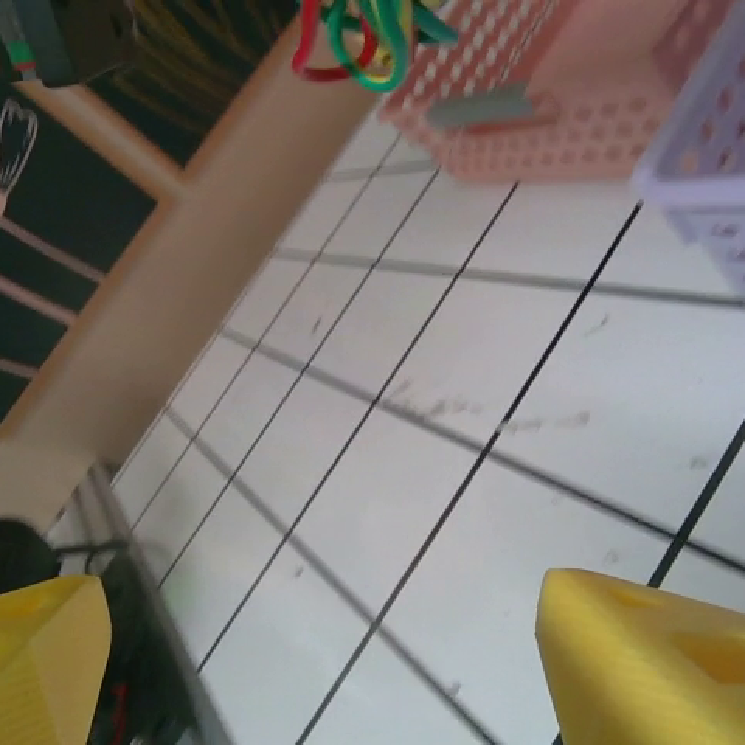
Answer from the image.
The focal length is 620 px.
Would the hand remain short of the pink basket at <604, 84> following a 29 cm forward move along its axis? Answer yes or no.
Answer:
No
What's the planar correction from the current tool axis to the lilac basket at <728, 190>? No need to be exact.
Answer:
12 cm right, 4 cm up
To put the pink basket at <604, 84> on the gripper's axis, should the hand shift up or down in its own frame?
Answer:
Up
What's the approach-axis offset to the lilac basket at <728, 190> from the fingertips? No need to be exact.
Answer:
12 cm
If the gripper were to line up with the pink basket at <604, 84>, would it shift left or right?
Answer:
Right
